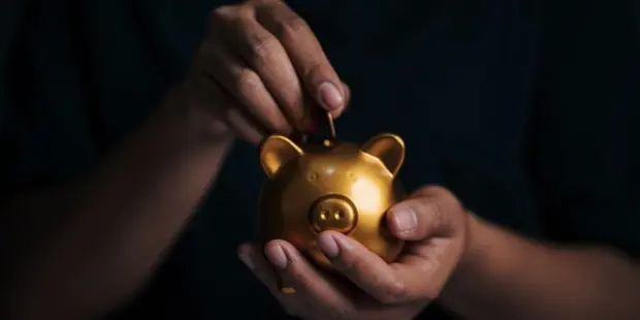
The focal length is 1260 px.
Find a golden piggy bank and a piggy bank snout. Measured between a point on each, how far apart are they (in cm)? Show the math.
Golden piggy bank: at (330, 192), depth ≈ 79.2 cm
Piggy bank snout: at (332, 214), depth ≈ 78.7 cm
Gap across the image ≈ 1.4 cm
Depth gap = 79.2 - 78.7 = 0.5 cm
Straight-line distance = √(gap across the image² + depth gap²) = √(1.4² + 0.5²) = 1.5 cm
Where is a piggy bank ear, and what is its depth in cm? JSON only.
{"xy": [277, 153], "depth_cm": 82.2}
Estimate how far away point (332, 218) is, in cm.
78.7
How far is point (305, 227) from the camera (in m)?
0.795
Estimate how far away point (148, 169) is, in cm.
100.7
